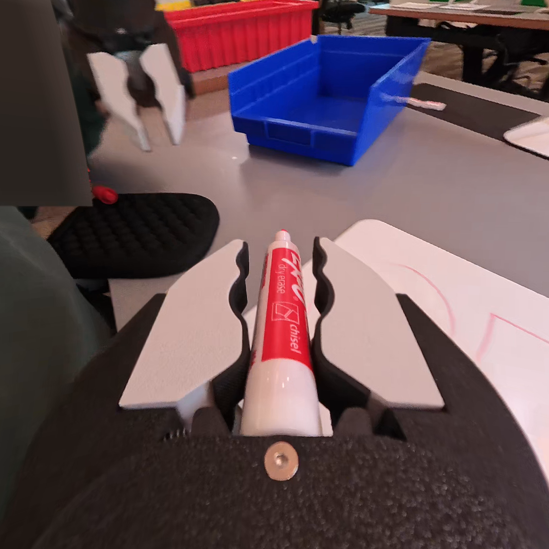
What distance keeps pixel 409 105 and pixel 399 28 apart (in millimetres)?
1900

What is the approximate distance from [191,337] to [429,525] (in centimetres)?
6.1

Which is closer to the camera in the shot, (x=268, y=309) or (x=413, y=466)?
(x=413, y=466)

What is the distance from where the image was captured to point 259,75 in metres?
0.444

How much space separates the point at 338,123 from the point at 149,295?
43.3cm

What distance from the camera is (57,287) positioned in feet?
0.728

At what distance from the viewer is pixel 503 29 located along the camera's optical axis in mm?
1310

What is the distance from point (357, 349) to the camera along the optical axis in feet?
0.246

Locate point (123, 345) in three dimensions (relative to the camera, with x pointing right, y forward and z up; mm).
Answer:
(-40, 78, -19)

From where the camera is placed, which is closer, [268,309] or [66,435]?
[66,435]

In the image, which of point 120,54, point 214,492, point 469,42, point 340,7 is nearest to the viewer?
point 214,492

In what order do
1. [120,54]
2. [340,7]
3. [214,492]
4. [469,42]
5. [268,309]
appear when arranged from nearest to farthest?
[214,492]
[268,309]
[120,54]
[469,42]
[340,7]

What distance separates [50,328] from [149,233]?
0.131 m

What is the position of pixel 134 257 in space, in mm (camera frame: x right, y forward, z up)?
(-135, 278, 17)

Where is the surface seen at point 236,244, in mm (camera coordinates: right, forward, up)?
(-16, 120, 13)

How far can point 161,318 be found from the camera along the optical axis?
0.085 m

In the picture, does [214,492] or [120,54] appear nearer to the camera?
[214,492]

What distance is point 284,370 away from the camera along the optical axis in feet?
0.227

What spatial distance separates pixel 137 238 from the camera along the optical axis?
29.9 centimetres

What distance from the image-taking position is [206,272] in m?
0.104

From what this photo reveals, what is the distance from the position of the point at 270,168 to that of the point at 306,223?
5.40 inches

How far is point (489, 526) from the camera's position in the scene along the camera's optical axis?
0.142 ft

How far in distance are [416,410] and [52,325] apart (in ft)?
0.760
